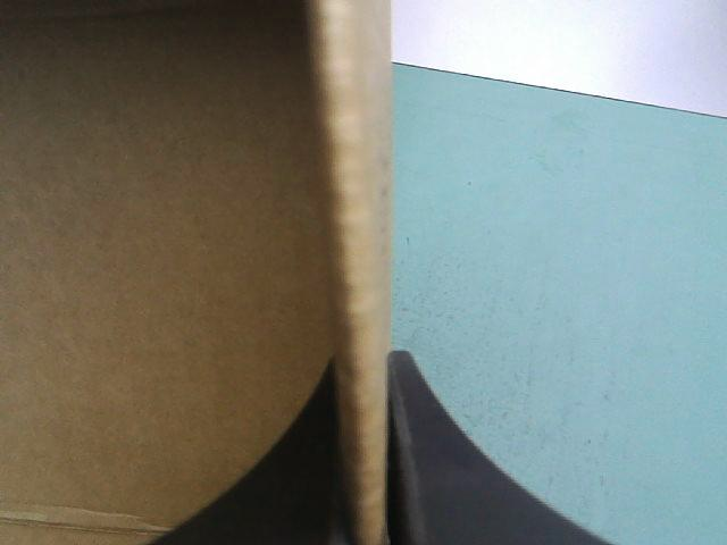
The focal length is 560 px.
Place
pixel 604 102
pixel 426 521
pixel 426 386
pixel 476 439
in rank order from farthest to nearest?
pixel 604 102 > pixel 476 439 > pixel 426 386 > pixel 426 521

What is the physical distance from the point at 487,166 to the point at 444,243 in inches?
3.90

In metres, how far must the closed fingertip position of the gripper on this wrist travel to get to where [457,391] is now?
0.36

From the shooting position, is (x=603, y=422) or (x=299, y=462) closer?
(x=299, y=462)

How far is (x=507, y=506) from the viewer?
6.7 centimetres

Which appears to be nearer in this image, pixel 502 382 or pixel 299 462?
pixel 299 462

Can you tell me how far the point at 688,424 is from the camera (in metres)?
0.45

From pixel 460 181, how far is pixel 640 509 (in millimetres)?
312

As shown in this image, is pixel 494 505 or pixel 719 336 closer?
pixel 494 505

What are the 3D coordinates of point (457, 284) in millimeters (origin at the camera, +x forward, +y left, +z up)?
(504, -85, -34)

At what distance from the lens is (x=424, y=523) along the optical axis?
0.06 metres

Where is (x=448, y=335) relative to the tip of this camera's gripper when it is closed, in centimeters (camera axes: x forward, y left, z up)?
(36.0, -7.3, -4.5)

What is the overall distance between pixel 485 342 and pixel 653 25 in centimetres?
44.0

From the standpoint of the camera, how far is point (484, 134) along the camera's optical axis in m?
0.58

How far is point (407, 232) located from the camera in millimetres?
528

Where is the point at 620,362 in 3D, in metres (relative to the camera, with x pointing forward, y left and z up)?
(0.471, -0.215, -0.097)

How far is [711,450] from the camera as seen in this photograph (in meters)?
0.44

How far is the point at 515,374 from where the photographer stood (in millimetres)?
467

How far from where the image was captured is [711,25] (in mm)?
649

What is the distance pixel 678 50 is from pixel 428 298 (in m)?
0.42

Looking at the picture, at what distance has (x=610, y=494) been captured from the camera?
0.42 metres

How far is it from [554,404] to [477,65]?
0.37 metres

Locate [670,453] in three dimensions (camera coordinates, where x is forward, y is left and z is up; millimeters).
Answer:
(438, -238, -160)

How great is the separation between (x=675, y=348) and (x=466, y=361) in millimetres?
176

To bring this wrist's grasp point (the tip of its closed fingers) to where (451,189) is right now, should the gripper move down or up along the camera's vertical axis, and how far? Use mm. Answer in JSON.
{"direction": "up", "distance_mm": 88}

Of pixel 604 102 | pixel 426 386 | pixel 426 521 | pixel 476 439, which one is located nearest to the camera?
pixel 426 521

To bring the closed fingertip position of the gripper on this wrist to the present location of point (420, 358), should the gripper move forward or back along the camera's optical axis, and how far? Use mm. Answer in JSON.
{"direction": "forward", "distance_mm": 351}
